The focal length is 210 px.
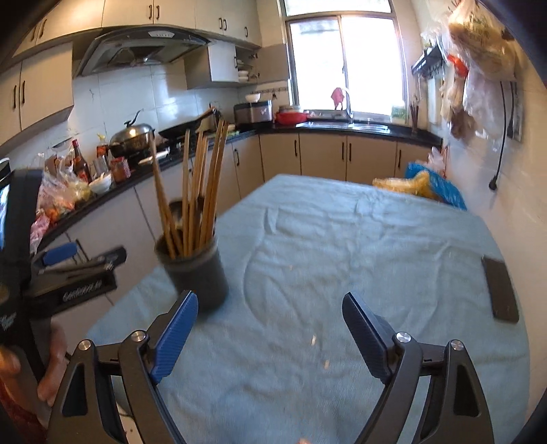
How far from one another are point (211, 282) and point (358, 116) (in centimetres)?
201.7

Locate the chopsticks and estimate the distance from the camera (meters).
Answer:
[194, 191], 0.252 meters

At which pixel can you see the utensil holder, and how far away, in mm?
[192, 273], 225 mm

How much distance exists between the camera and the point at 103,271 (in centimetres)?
11.8

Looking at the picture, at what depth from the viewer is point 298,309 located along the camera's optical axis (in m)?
0.26

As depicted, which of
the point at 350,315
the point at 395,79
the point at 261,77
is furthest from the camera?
the point at 261,77

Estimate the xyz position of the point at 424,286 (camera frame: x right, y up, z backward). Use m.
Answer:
(0.240, -0.078, -0.255)

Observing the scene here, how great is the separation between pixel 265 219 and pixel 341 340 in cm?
29.9

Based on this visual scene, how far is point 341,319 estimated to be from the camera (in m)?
0.24

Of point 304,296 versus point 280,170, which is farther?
point 280,170

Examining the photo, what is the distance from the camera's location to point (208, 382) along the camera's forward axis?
18.0cm

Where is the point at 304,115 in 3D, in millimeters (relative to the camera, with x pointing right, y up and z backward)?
(315, 1087, -1658)

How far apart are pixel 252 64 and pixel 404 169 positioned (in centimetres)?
181.5

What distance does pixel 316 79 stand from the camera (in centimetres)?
163.2

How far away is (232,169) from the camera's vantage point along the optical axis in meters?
1.42

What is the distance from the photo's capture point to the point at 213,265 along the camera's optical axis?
0.24m

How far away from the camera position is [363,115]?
1.59m

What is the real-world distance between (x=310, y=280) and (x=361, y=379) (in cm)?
16.1

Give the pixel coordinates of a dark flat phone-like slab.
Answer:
(501, 289)

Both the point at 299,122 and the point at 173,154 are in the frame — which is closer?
the point at 173,154
